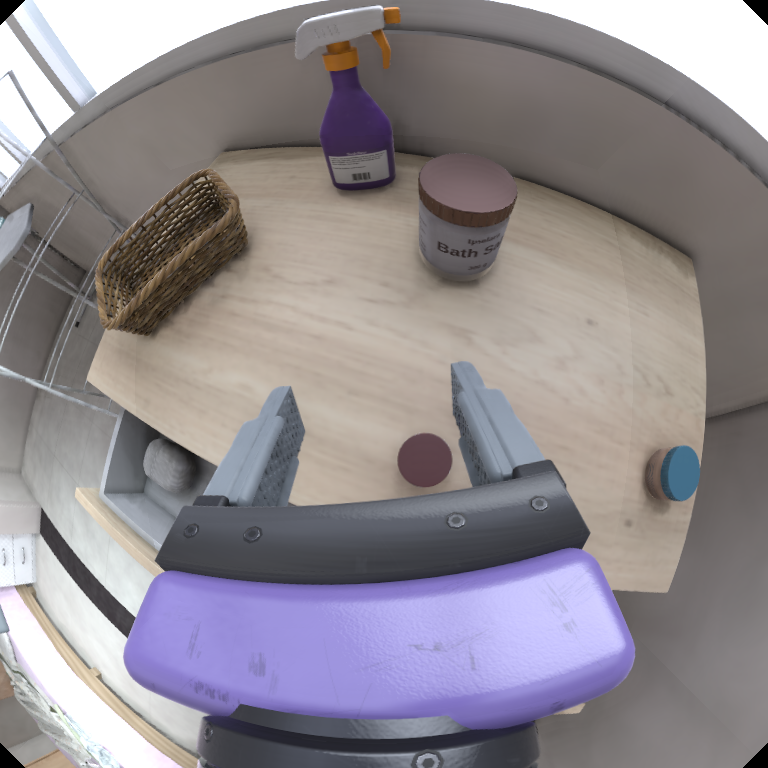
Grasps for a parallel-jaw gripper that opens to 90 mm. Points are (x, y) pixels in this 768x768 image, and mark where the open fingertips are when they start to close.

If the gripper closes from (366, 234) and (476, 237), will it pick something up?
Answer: No

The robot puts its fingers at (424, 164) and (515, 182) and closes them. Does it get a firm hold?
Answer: No

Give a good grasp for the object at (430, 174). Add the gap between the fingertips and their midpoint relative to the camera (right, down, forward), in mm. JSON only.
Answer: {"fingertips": [[413, 197], [514, 216]], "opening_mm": 90, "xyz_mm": [70, -154, 238]}

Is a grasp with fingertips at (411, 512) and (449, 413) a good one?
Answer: Yes

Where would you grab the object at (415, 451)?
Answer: [[413, 423], [434, 497]]

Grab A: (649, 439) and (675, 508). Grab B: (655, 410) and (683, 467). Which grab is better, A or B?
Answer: A

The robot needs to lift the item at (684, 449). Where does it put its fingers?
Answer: [[661, 510], [665, 437]]

